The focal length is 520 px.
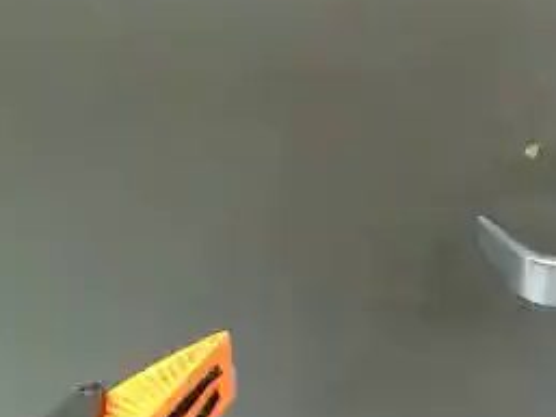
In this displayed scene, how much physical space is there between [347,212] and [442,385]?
13.0 centimetres

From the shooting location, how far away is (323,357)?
319mm

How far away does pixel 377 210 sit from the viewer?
27.3 cm

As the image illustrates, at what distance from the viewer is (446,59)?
0.786 ft

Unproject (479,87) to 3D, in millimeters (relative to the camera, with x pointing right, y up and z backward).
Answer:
(97, 60, -239)

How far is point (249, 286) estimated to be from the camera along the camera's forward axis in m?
0.312

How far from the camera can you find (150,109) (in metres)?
0.292

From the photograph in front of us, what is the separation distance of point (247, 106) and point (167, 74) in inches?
1.65

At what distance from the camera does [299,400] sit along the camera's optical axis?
0.337 meters

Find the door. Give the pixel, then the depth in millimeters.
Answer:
[247,143], 281 millimeters

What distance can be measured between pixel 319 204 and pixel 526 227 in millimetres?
113

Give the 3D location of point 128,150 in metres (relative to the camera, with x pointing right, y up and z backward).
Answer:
(-0.075, 0.030, -0.303)

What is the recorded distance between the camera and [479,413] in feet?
1.017

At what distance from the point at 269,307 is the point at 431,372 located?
4.21 inches

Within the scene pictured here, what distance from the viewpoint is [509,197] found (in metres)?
0.252
